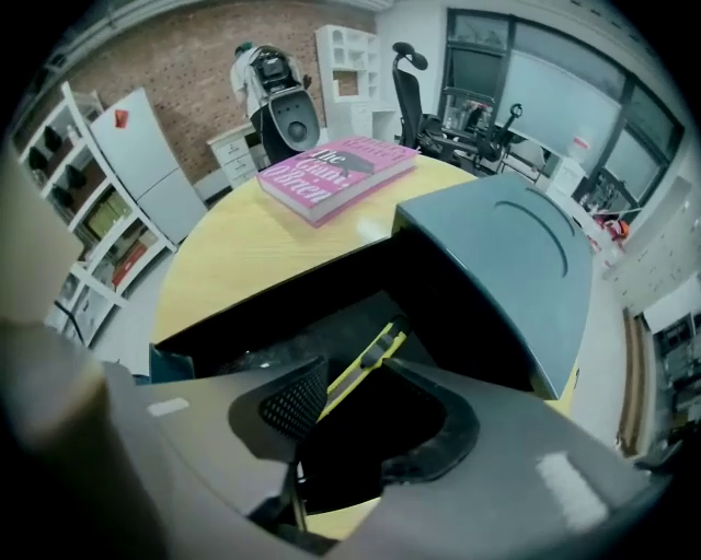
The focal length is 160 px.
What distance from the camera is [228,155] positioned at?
1174mm

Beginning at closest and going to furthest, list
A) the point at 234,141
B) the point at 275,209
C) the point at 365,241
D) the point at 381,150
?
the point at 365,241, the point at 275,209, the point at 381,150, the point at 234,141

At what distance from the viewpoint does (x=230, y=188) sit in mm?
1769

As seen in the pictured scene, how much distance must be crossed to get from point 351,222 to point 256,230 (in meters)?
0.122

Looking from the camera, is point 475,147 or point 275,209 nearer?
point 275,209

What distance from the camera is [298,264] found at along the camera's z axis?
0.528 ft

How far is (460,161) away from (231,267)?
56.76 inches

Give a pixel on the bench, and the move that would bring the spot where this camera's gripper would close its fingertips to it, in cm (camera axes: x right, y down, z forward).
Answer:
[253, 257], offset (-10.5, -7.6, 6.3)

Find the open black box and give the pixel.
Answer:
[328, 290]

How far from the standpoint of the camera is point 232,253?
0.574 ft

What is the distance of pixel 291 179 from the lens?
19.8cm

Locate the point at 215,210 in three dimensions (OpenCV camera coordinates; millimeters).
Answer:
(-244, -119, 231)

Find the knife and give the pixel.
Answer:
(370,360)

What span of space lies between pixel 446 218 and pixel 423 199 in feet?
0.073

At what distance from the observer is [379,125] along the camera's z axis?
7.185ft

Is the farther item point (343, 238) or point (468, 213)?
point (343, 238)

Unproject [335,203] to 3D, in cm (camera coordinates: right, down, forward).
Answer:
(-2.1, -8.8, 18.7)

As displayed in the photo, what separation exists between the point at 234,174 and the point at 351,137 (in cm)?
181.6

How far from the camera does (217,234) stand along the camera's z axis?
0.196 meters

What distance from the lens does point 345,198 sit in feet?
0.630
